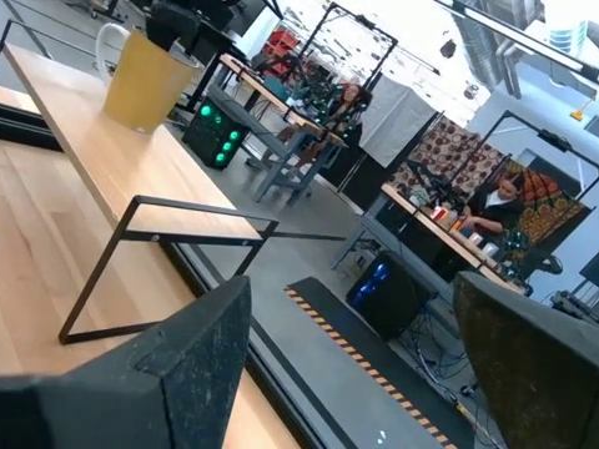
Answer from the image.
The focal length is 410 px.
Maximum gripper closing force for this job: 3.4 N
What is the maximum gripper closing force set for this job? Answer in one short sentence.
The maximum gripper closing force is 3.4 N.
How far is the yellow mug @ (150, 75) from me, looking through this camera?
54 cm.
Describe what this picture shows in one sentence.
A tilted view of a workshop from behind dark gripper fingers shows a wooden shelf with a yellow container in front and two people at workbenches in the background.
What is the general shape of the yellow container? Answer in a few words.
Roughly cylindrical
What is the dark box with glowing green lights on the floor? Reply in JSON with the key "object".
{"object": "computer tower"}
